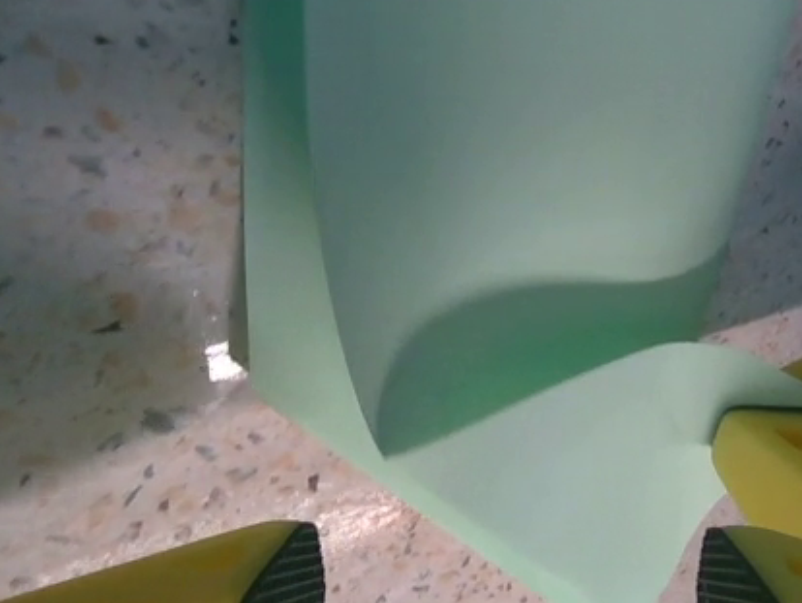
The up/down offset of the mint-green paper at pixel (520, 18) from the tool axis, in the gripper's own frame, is 2.3 in up.
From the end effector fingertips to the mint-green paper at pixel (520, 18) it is 2.8 in.
